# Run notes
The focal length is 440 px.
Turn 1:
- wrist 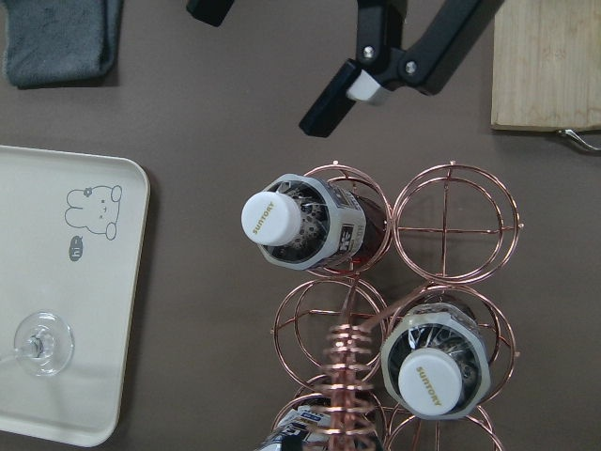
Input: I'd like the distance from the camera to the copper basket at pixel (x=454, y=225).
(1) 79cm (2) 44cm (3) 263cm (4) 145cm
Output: 2
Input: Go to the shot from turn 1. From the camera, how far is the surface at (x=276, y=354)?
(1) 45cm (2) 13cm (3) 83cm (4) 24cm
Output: 1
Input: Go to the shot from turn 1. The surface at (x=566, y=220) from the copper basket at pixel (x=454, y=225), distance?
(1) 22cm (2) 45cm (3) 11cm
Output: 3
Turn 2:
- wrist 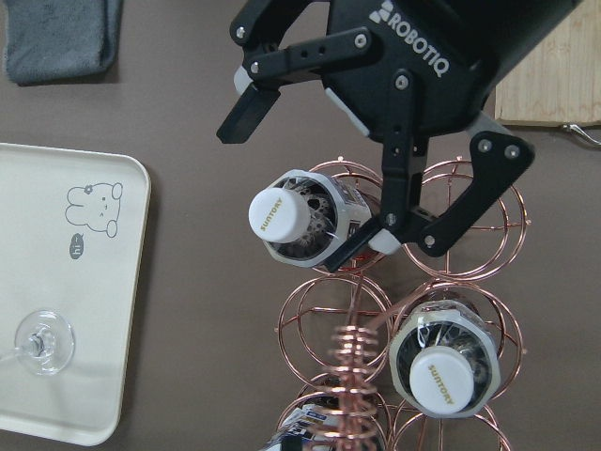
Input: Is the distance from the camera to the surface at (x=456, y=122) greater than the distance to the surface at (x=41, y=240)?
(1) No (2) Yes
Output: 1
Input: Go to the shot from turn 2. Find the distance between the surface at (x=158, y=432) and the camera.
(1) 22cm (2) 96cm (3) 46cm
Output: 3
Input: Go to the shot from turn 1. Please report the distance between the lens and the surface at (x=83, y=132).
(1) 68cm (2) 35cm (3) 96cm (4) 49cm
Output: 4
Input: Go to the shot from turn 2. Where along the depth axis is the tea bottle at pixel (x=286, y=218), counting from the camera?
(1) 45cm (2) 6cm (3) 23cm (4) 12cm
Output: 3
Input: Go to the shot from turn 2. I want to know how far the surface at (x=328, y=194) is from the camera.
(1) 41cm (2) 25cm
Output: 2
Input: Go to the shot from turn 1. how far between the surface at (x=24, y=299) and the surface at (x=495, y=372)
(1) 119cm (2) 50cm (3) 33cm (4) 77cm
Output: 2
